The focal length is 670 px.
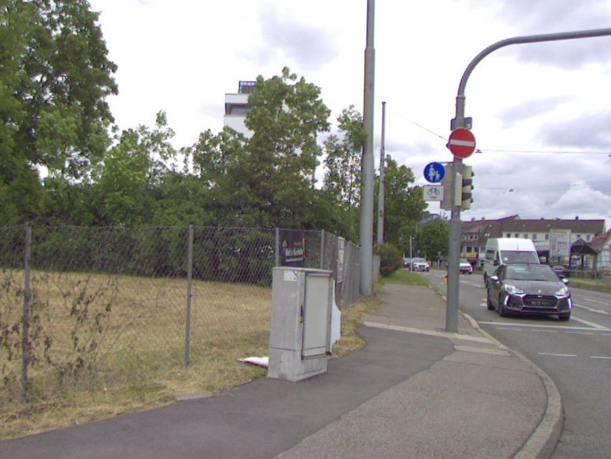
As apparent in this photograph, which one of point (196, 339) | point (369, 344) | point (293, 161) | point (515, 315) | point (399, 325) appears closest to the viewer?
point (196, 339)

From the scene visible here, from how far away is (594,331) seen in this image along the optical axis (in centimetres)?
1588

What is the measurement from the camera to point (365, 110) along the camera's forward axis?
21.1m

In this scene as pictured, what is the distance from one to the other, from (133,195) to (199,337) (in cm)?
1309

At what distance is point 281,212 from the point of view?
20.4 m

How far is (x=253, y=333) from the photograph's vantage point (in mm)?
9352

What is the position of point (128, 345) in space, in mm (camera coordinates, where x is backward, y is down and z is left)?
(-7463, 1283, 2006)

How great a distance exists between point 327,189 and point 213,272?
13.9ft

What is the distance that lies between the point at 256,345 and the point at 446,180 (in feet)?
22.7

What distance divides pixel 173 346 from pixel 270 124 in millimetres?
13124

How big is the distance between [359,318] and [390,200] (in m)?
38.3

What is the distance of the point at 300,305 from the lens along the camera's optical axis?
23.3 ft

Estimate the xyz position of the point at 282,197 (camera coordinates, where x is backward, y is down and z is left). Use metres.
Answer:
(-19.35, -0.88, 0.68)

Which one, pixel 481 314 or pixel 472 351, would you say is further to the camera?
pixel 481 314

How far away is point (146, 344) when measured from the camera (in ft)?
25.4

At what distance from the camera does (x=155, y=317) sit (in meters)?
10.3

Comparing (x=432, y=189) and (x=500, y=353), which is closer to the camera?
(x=500, y=353)

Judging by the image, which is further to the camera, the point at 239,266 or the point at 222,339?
the point at 239,266

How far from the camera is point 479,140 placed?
46.8ft

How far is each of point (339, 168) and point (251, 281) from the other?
4.22 metres

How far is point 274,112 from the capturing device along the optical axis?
23.8 metres

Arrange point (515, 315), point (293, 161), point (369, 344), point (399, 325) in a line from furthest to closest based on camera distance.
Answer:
point (293, 161), point (515, 315), point (399, 325), point (369, 344)

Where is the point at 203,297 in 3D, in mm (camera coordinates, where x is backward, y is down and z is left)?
(-14903, 1462, 2272)
